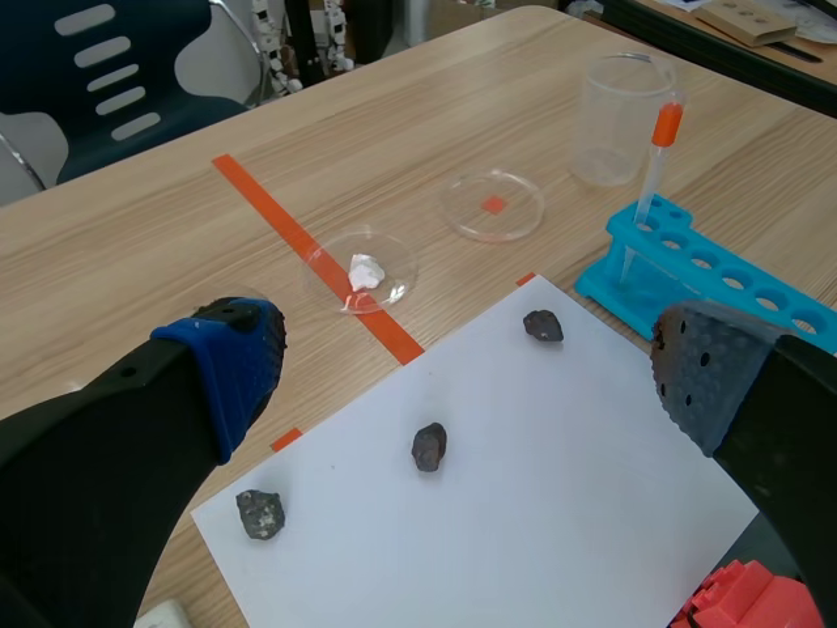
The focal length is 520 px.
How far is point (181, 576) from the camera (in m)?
0.276
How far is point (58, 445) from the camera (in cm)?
6.1
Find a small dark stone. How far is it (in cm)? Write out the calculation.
Position in the image: (259, 509)
Edge pixels: (254, 489), (269, 538)
Size in pixels = sqrt((269 - 254)^2 + (538 - 489)^2) = 51 px
Physical size: about 2.8 cm
Distance from the camera = focal length * physical size / size in pixels = 520 * 2.8 / 51 = 28.5 cm
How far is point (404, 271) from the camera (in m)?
0.416
